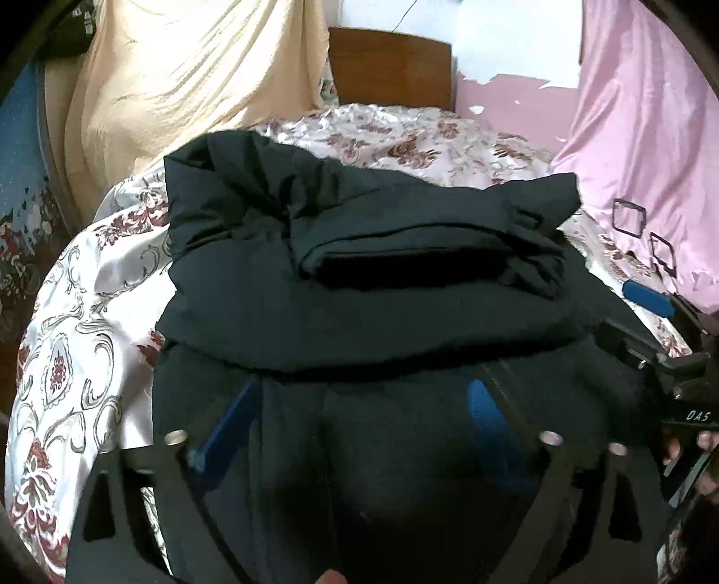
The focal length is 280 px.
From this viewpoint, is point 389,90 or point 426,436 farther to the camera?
point 389,90

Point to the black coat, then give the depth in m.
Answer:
[359, 278], 0.185 m

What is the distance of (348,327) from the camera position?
0.574 ft

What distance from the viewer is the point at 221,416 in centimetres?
7.6

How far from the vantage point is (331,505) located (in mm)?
111

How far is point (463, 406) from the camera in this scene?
15.6 cm

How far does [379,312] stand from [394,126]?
1.049 m

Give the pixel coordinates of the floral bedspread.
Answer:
(81,341)

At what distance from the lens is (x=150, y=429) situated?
0.441ft

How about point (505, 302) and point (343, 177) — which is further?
point (343, 177)

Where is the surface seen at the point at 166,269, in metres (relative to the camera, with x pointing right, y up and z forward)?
(-0.230, 0.038, 0.264)

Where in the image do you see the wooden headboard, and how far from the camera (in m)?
(391, 67), 1.033 m

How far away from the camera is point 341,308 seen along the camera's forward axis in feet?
0.594

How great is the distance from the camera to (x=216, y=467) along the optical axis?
6.2cm

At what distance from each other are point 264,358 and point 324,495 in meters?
0.092

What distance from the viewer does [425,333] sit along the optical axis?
17.3 centimetres

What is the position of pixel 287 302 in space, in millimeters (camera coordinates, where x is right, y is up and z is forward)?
(-51, -1, 186)

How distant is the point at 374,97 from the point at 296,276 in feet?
4.610

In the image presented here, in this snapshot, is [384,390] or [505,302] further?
[505,302]

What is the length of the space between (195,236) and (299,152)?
122mm
